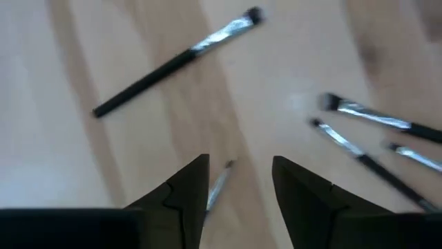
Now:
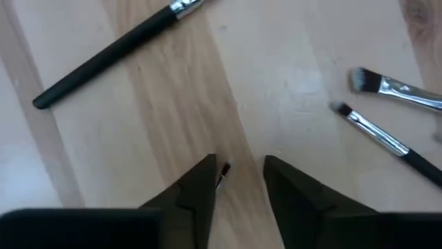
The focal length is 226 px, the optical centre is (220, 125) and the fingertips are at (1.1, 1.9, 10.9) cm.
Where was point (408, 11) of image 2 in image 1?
[362, 55]
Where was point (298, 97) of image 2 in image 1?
[284, 113]
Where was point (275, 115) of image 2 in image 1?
[267, 125]
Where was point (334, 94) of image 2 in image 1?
[311, 112]
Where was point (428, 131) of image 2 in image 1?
[378, 139]
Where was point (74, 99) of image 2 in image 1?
[120, 110]
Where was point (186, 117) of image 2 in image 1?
[201, 127]
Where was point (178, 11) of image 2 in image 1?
[197, 51]
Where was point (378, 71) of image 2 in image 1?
[343, 95]
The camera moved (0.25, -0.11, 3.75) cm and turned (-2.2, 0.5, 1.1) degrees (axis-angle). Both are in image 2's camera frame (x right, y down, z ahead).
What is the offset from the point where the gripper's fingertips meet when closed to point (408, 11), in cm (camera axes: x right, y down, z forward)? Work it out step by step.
Same point in image 1: (362, 55)
Lens distortion: small
Without the rotation = (362, 55) rotated by (2.2, -0.5, -1.1) degrees = (360, 43)
Shift in x = 360 - 408 = -48 px
Pixels from centre = 360 - 220 = 140 px
Depth = (focal length * move right - pixels from centre * move ahead) / shift = (226 * 0.25 - 140 * 3.75) / (-48) = (56.5 - 525) / (-48) = -468.5 / (-48) = 9.8 cm
Right of the camera = (x - centre x) * depth / focal length = (408 - 220) * 9.8 / 226 = 8.2 cm
Down from the camera = (y - centre y) * depth / focal length = (11 - 125) * 9.8 / 226 = -4.9 cm
Offset = (right, down, depth) - fingertips = (8.2, -4.9, 9.8) - (1.1, 1.9, 10.9) = (7.1, -6.8, -1.1) cm
Between the fingers? no
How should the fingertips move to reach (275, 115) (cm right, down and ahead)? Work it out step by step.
Same point in image 1: (267, 125)
Lens distortion: small, but there's too little parallax to triangulate reliably
Depth ≈ 9.9 cm
Right of the camera = (x - centre x) * depth / focal length = (275 - 220) * 9.9 / 226 = 2.4 cm
Down from the camera = (y - centre y) * depth / focal length = (115 - 125) * 9.9 / 226 = -0.4 cm
Offset = (right, down, depth) - fingertips = (2.4, -0.4, 9.9) - (1.1, 1.9, 10.9) = (1.3, -2.3, -1.0) cm
Between the fingers? no
